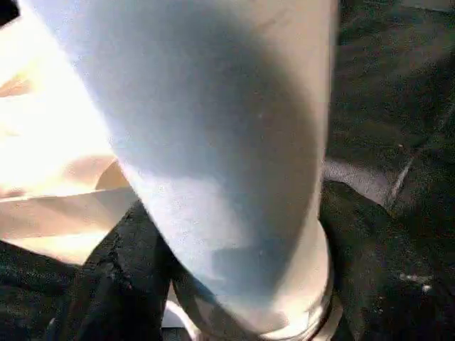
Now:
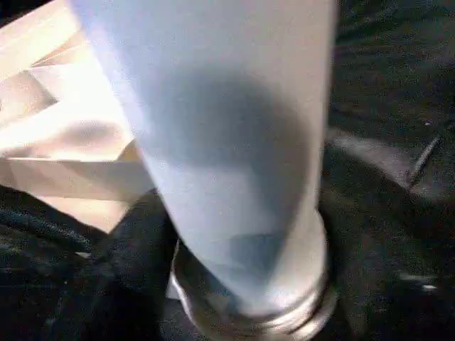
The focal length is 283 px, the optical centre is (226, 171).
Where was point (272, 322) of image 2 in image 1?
out of view
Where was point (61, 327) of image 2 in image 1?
on the gripper
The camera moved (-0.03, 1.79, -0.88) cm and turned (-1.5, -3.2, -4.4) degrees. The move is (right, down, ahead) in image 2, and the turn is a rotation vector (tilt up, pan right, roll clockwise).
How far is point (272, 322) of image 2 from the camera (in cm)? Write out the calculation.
Same point in image 1: out of view, so can't triangulate
Depth by eye ≈ 8.5 cm
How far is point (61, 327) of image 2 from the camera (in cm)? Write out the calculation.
Same point in image 1: it moves with the camera, so can't triangulate
Depth by eye ≈ 5.3 cm
